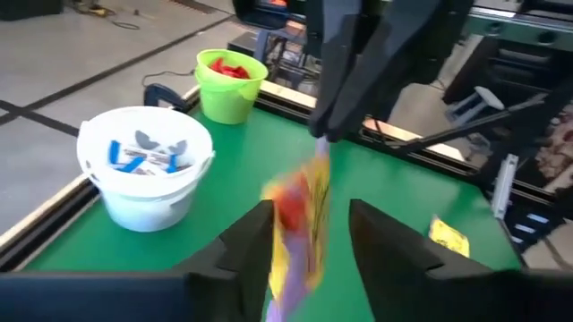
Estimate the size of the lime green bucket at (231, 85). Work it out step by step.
Physical span ≈ 12.8 cm
Edge pixels: (196, 79), (257, 95)
Span in the image = √((257 - 196)² + (95 - 79)²) = 63 px
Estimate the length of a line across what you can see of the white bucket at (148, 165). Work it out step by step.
Physical span ≈ 16.0 cm
Edge pixels: (110, 216), (163, 108)
Span in the image = √((163 - 110)² + (216 - 108)²) = 120 px
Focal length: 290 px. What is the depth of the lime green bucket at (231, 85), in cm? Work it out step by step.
Depth = focal length × physical span / span in the image = 290 × 12.8 / 63 = 58.9 cm
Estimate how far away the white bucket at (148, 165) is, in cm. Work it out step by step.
Depth = focal length × physical span / span in the image = 290 × 16.0 / 120 = 38.7 cm
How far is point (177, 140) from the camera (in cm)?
43.2
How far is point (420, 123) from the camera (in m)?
2.882
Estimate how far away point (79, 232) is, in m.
0.362
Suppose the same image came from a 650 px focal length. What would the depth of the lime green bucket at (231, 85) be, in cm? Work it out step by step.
Depth = focal length × physical span / span in the image = 650 × 12.8 / 63 = 132.1 cm
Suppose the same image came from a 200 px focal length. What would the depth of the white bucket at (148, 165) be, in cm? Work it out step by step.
Depth = focal length × physical span / span in the image = 200 × 16.0 / 120 = 26.7 cm
